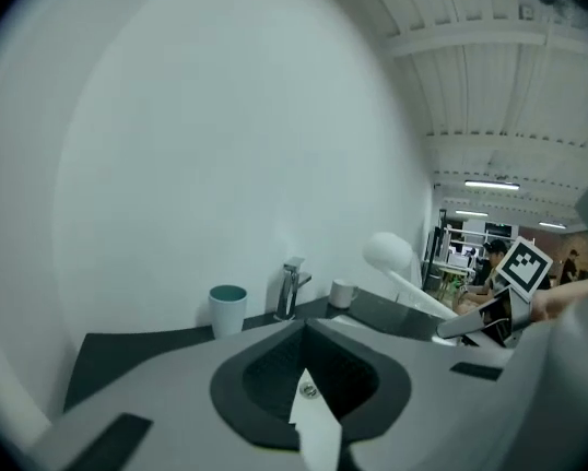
direct distance the spot at (240, 295)–the spot at (325, 227) (cm): 41.9
the spot at (232, 210) camera distance (cm): 42.3
estimated depth of the spot at (180, 281) (cm): 36.3
depth reading for the spot at (334, 236) (cm): 71.7
